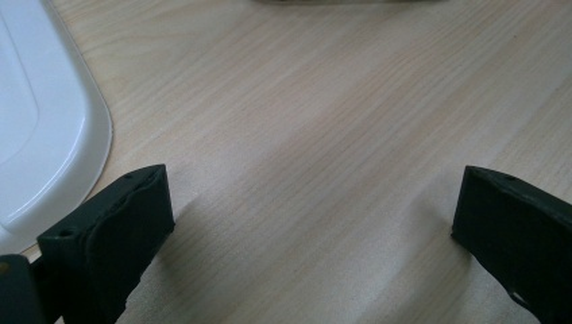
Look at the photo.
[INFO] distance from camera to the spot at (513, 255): 2.5 in.
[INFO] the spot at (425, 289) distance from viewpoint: 3.5 in.
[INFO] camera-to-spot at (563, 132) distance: 4.5 in.
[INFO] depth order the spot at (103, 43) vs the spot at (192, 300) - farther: The spot at (103, 43).
